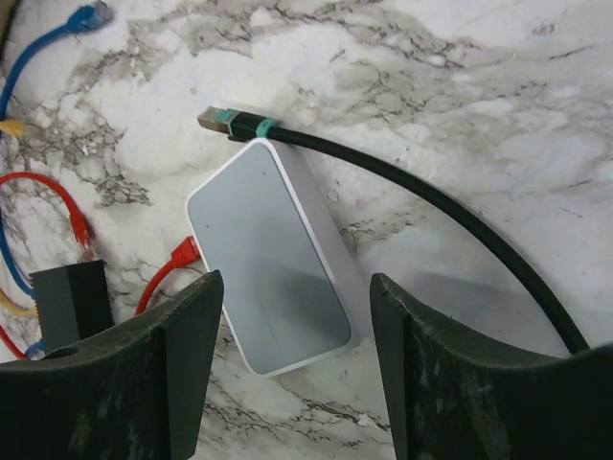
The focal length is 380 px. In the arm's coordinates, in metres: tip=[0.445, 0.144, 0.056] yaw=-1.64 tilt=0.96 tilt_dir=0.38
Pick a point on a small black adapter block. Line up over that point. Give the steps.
Small black adapter block: pixel (71, 292)
Spot straight below the gripper: (315, 276)
Gap right in the image ~ -0.208 m
Gap up in the image ~ -0.026 m
Image right, in the arm's axes = (cos(yaw), sin(yaw)) = (cos(-1.64), sin(-1.64)) = (-0.069, -0.998)
Image up, in the arm's axes = (-sin(yaw), cos(yaw)) = (0.998, -0.069)
Move = gap right * image right + gap up * image up = -0.208 * (-0.069, -0.998) + (-0.026) * (0.998, -0.069) = (-0.012, 0.209) m
Goal = tip + move = (0.445, 0.144) + (-0.012, 0.209) = (0.433, 0.353) m
Length of the move = sqrt((-0.012)**2 + 0.209**2) = 0.209 m
Lined up to begin with (within 0.02 m)? 0.209 >= 0.02, so no
